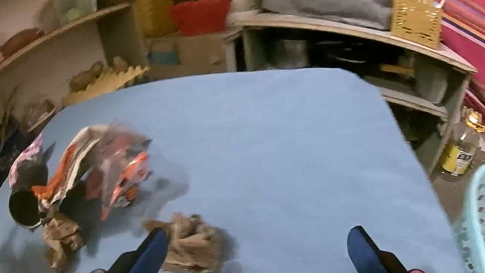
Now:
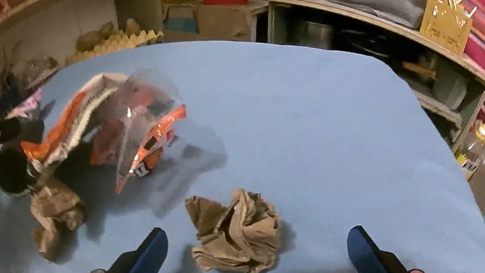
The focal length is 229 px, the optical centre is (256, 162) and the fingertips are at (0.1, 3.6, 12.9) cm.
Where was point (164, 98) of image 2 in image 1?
[138, 141]
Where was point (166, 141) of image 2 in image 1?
[139, 178]
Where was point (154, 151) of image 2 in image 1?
[130, 187]
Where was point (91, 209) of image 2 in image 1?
[88, 233]
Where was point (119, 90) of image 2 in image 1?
[101, 140]
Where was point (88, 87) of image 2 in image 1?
[77, 139]
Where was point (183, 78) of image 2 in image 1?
[160, 116]
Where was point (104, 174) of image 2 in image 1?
[94, 207]
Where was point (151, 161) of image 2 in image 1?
[131, 194]
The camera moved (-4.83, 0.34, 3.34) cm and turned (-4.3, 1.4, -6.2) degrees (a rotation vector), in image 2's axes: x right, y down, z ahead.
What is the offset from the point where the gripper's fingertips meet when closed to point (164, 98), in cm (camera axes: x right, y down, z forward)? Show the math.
In image 1: (138, 141)
Lens distortion: too large to triangulate
Depth by eye ≈ 13.6 cm
Right of the camera ≈ -6.0 cm
Down from the camera ≈ -4.2 cm
Offset = (right, down, depth) − fingertips = (-6.0, -4.2, 13.6) − (0.1, 3.6, 12.9) = (-6.1, -7.8, 0.7) cm
Between the fingers? no
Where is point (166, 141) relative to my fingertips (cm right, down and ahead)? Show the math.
In image 1: (139, 178)
Lens distortion: too large to triangulate
Depth by eye ≈ 16.6 cm
Right of the camera ≈ -6.9 cm
Down from the camera ≈ -1.6 cm
Offset = (right, down, depth) − fingertips = (-6.9, -1.6, 16.6) − (0.1, 3.6, 12.9) = (-7.0, -5.2, 3.7) cm
Between the fingers? no
